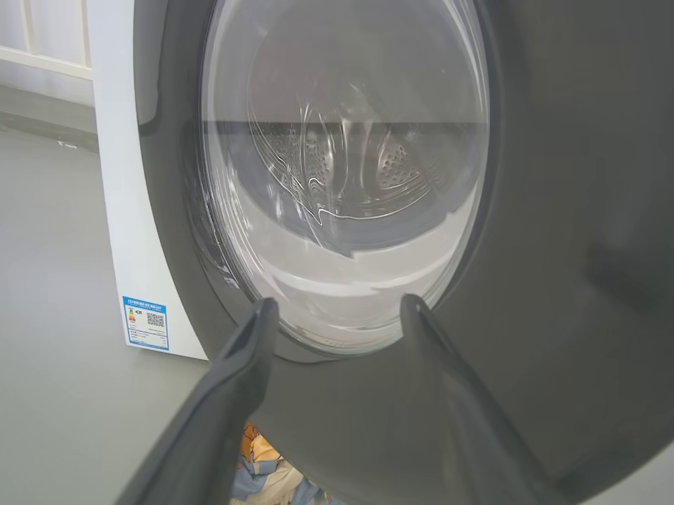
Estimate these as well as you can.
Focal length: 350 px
> Is point (x=47, y=426) nearer the camera than point (x=133, y=351), or is it the reverse?
Closer: point (x=47, y=426)
> If I'm looking through this camera, how far away is point (x=162, y=338)?
About 23.0 in.
> Point (x=162, y=338) is how far from point (x=76, y=69)?
About 41.9 in apart.
